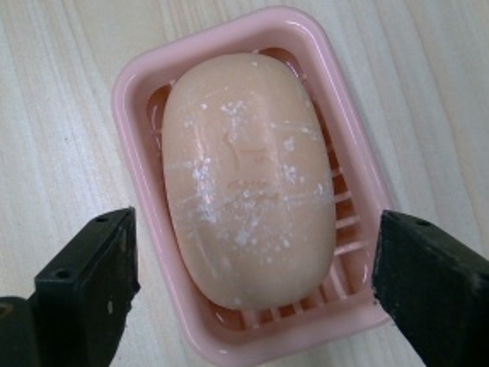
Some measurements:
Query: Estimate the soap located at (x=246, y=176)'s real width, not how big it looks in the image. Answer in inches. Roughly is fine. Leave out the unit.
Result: 2
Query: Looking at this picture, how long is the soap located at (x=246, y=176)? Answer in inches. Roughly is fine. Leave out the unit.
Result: 4
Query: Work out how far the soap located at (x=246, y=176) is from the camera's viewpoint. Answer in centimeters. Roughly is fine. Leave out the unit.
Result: 12
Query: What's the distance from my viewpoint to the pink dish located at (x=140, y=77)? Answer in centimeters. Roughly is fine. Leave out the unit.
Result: 14
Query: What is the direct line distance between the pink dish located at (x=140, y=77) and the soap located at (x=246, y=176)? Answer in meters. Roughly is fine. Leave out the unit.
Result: 0.06
